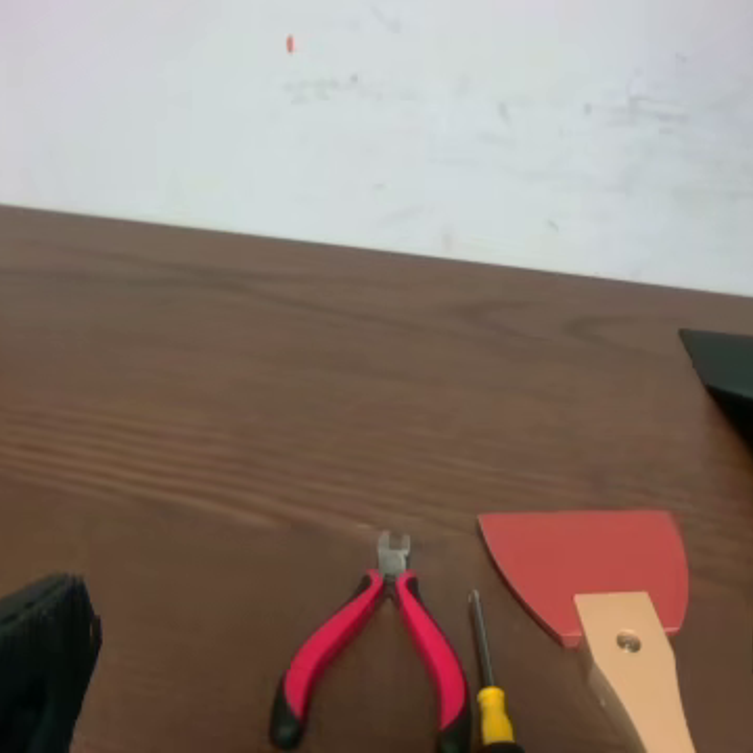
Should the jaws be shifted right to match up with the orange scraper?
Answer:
Yes.
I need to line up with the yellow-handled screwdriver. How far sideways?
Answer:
23 mm to the right.
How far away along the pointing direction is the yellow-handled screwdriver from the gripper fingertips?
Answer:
102 mm.
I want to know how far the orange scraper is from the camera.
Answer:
305 mm.
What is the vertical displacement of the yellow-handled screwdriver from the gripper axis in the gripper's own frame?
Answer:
146 mm down.
